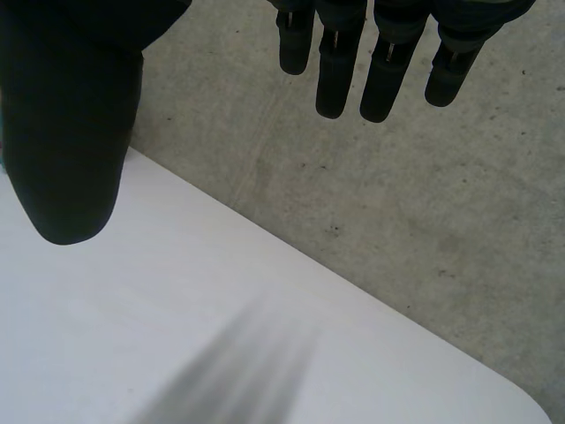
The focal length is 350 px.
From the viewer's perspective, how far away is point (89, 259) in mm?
377

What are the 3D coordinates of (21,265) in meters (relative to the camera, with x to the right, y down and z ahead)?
(-0.244, 0.053, 0.325)

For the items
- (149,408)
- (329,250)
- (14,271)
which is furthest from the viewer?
(329,250)

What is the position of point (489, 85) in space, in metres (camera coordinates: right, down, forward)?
(0.334, -0.197, 0.548)

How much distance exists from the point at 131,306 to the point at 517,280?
0.59 m

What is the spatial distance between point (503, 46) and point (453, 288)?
40.3 centimetres

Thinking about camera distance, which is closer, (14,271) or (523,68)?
(14,271)

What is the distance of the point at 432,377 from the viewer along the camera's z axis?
0.49 metres

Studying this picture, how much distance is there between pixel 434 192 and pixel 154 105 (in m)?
0.59

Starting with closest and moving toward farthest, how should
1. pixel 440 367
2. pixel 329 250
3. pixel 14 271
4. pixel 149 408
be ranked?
pixel 149 408
pixel 14 271
pixel 440 367
pixel 329 250

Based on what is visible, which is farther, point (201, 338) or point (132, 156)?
point (132, 156)

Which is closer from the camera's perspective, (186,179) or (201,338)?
(201,338)

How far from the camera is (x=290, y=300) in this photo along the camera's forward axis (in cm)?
50.0

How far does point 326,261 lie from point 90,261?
0.43 m

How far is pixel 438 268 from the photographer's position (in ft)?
2.02

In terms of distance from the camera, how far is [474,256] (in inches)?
23.39

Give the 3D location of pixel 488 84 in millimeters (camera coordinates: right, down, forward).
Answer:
(333, -198, 548)

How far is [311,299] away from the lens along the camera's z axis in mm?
528

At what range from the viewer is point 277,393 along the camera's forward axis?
1.081 feet

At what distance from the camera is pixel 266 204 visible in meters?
0.70

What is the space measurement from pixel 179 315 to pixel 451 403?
1.209 feet

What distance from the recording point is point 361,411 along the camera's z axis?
0.36 metres

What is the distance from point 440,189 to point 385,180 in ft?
0.30
